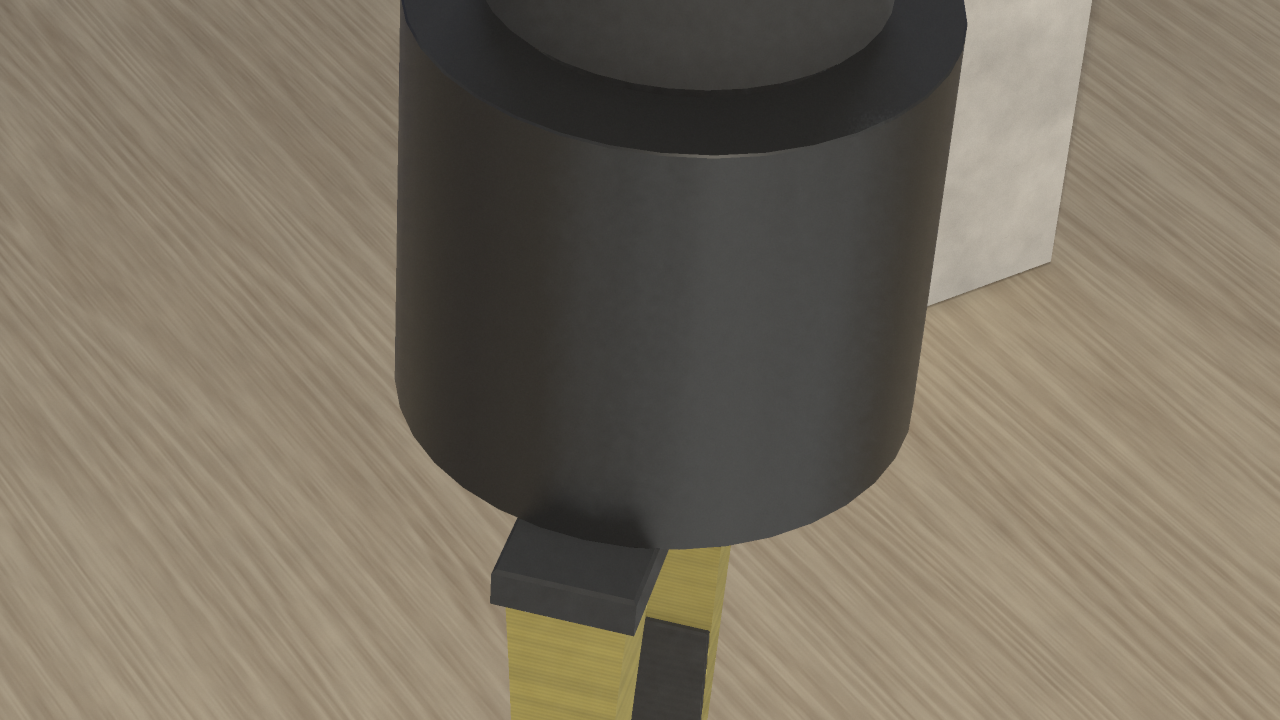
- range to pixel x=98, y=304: 2.21 metres
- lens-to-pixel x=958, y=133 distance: 2.17 metres
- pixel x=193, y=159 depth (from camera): 2.36 metres
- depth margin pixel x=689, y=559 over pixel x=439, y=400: 0.08 metres
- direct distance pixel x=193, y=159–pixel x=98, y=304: 0.19 metres
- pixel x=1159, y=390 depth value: 2.19 metres
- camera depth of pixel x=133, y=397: 2.13 metres
